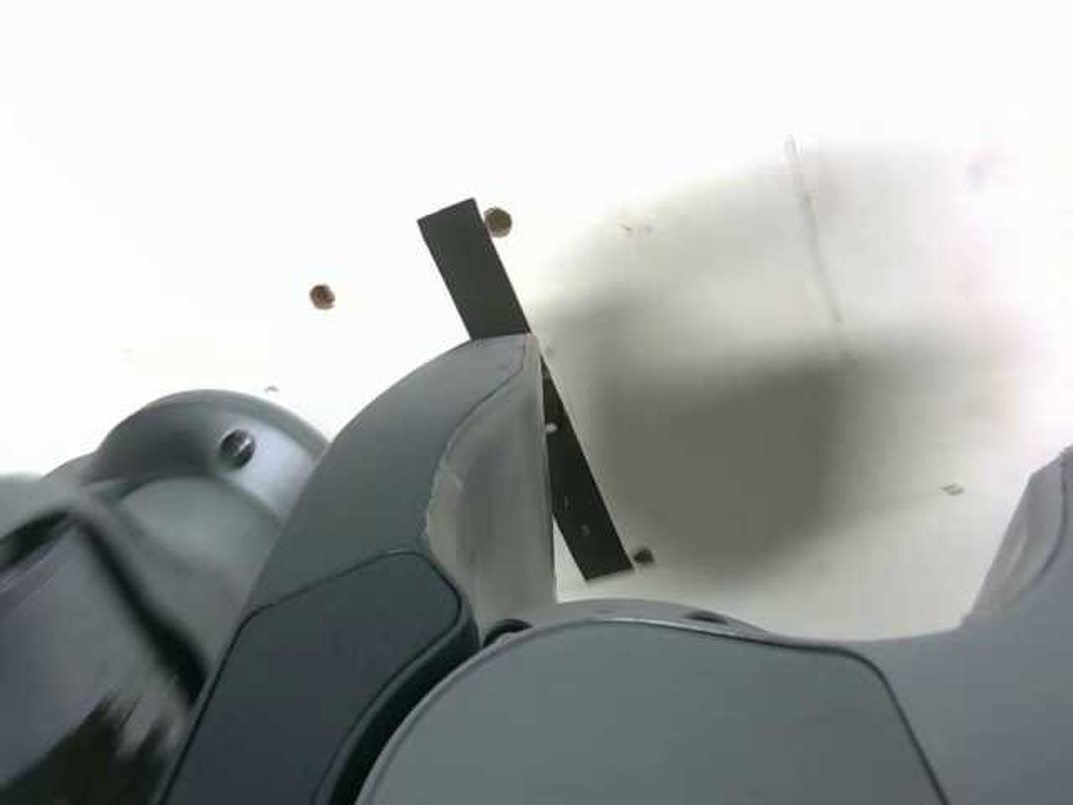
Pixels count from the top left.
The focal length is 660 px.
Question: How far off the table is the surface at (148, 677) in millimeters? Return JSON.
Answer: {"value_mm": 93}

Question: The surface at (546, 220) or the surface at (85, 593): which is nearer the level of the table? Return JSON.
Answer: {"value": "surface at (546, 220)"}

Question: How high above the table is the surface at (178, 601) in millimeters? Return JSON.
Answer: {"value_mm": 73}

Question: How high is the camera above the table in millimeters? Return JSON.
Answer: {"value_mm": 205}

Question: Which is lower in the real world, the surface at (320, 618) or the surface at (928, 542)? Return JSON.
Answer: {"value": "surface at (928, 542)"}

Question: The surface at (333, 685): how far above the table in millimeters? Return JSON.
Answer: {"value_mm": 162}

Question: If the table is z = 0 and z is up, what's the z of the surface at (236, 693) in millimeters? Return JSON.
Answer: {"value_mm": 162}

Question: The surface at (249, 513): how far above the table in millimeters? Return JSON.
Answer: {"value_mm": 26}

